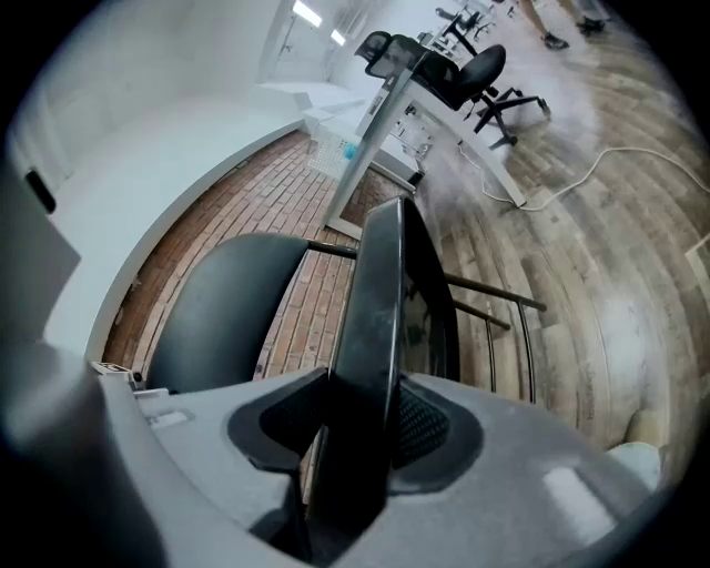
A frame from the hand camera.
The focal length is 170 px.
Query: the depth at point [302, 344] in mm? Digits only.
Result: 630
Query: Camera distance of the white desk near [377, 139] in mm? Digits only.
Result: 485
Query: Distance of point [437, 236] from camera < 2600 mm? Write 1 for yes and 0 for no.
Result: 1
Query: How much farther into the scene does point [295, 161] lie than point [316, 350] in mm? Digits only.
Result: 427
Query: Depth comparison between point [458, 202] and point [402, 152]: which is farther?
Result: point [402, 152]
Query: How much distance separates the camera from point [345, 288] in mm? Digits only.
Result: 825
Query: Could you work out the distance between point [302, 344] and the white desk near [377, 139] in mm? Digits only.
Result: 831
